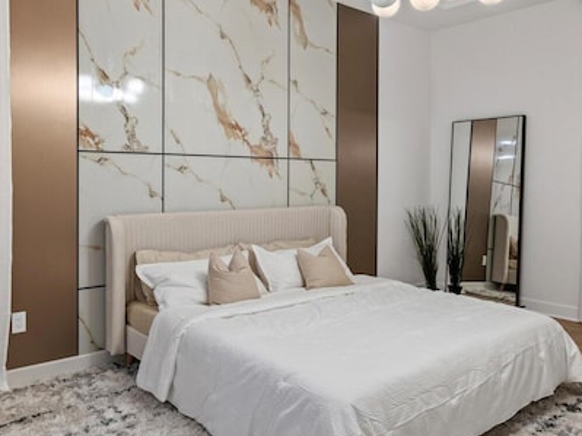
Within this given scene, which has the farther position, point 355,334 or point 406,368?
point 355,334

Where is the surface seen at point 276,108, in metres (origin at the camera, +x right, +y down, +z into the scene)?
(-0.12, -0.90, 4.16)

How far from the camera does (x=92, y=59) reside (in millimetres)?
3160

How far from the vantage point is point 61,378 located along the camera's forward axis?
307 centimetres

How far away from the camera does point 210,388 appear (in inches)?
93.8

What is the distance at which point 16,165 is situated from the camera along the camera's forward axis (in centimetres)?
292

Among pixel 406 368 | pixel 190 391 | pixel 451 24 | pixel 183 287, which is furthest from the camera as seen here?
pixel 451 24

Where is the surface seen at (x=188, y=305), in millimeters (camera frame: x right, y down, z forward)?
(-585, 494, 2947)

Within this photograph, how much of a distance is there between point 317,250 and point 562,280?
2362mm

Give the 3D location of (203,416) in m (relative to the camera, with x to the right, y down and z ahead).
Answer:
(-0.41, 0.91, 2.42)

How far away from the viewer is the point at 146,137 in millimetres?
3437

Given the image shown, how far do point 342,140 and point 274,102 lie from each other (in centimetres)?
85

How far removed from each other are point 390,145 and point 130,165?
2.75m

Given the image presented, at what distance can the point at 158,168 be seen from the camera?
138 inches

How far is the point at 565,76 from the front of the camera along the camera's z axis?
451 cm

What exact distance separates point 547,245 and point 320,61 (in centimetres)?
264

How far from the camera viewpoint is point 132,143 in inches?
133

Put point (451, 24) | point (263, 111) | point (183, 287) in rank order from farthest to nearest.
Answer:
point (451, 24)
point (263, 111)
point (183, 287)

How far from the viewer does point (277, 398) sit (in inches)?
80.3

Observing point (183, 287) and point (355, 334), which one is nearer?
point (355, 334)

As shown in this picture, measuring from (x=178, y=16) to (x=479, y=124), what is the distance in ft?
10.3

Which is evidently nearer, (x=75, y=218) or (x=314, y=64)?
(x=75, y=218)

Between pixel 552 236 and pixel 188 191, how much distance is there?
327 centimetres
